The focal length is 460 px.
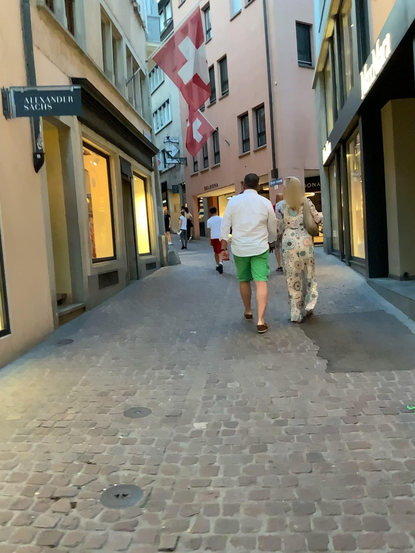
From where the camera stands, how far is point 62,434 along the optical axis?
293 cm

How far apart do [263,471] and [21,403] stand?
205 centimetres

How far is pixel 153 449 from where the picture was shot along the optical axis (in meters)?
2.69

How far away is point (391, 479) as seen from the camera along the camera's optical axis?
2168mm

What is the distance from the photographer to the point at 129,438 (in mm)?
2830

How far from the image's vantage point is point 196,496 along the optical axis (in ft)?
7.23

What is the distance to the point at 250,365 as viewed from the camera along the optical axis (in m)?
4.06

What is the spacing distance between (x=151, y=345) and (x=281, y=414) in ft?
7.22

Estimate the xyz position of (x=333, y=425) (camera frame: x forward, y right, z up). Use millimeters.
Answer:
(2764, 760, -934)

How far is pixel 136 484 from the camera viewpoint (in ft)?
7.70

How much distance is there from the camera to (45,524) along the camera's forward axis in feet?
6.72

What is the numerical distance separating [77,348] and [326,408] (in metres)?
2.94

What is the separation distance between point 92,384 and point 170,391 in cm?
71

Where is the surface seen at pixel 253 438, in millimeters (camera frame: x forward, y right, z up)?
(2713, 274, -994)

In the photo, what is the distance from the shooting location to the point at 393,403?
2.97 m

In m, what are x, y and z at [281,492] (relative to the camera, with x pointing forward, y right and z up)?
(2.16, 0.35, -1.05)
